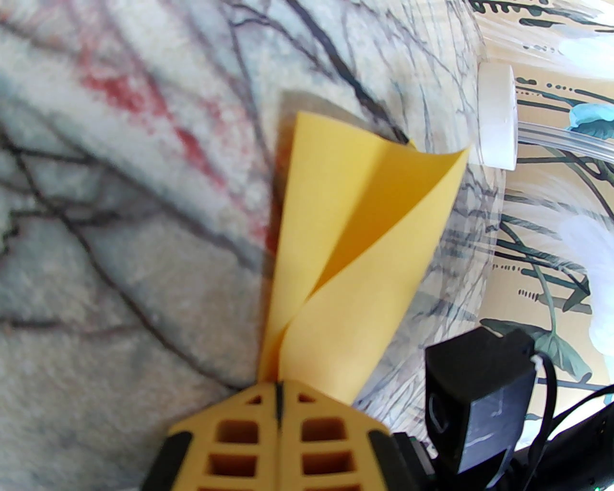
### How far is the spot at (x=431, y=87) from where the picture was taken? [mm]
141

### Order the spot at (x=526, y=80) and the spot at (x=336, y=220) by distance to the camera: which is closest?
spot at (x=336, y=220)

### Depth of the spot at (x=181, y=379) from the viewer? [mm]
68

